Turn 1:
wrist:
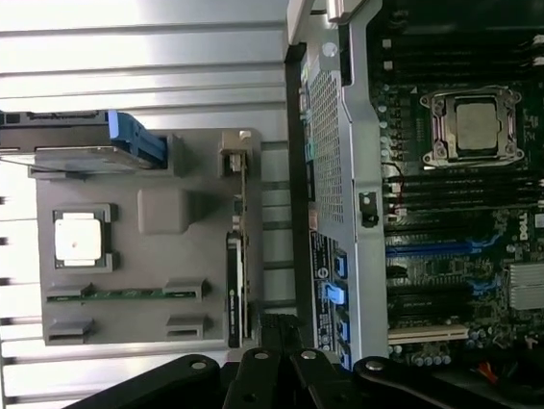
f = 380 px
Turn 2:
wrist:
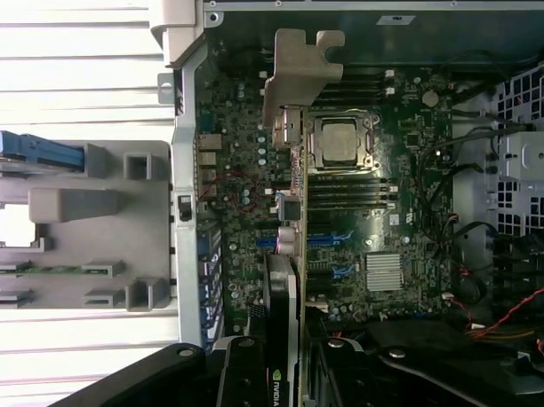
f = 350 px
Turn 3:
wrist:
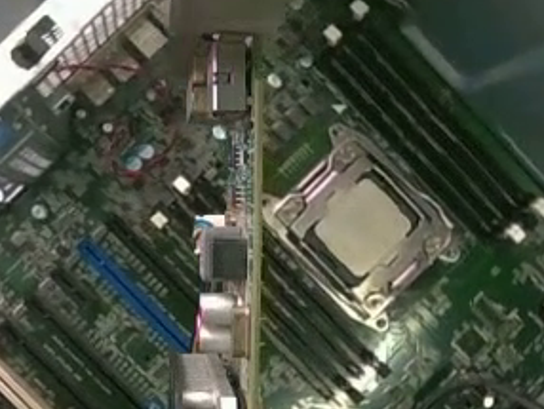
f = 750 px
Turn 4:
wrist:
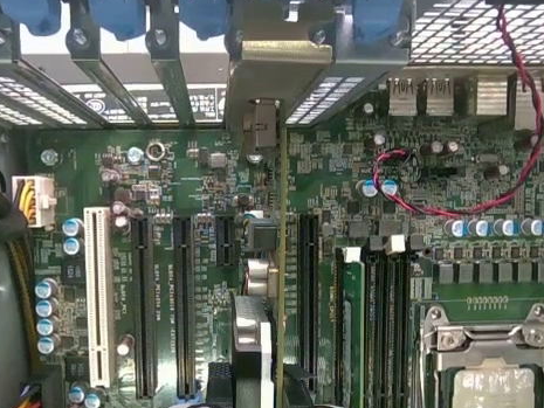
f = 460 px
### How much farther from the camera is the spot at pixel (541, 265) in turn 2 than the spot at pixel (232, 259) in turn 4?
133 millimeters

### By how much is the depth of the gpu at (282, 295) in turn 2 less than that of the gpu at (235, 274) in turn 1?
163 millimeters

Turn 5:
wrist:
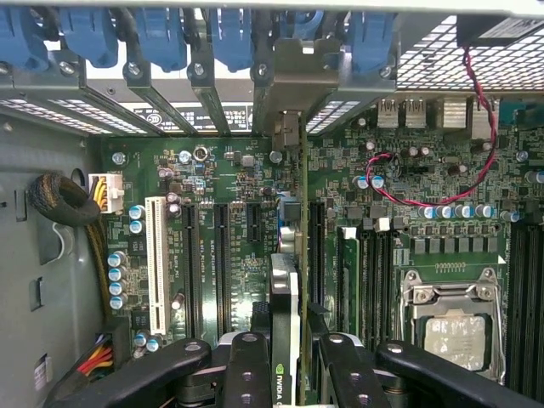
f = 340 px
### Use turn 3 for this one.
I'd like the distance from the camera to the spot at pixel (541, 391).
About 443 millimeters

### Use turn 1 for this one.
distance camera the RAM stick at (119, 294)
About 347 millimeters

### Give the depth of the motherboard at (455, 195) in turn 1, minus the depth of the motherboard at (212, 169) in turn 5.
155 millimeters

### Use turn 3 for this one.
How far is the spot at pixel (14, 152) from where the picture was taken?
About 301 millimeters

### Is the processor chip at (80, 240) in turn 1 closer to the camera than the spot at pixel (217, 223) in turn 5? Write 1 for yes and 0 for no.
0

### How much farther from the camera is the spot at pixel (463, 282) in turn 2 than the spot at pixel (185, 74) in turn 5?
325 millimeters

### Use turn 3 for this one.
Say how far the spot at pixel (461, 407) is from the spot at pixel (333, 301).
About 96 millimeters

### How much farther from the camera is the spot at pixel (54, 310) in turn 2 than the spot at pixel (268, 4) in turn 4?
312 millimeters

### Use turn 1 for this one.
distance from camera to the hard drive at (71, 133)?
About 217 millimeters

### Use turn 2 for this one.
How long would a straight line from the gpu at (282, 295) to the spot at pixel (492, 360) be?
About 300 millimeters

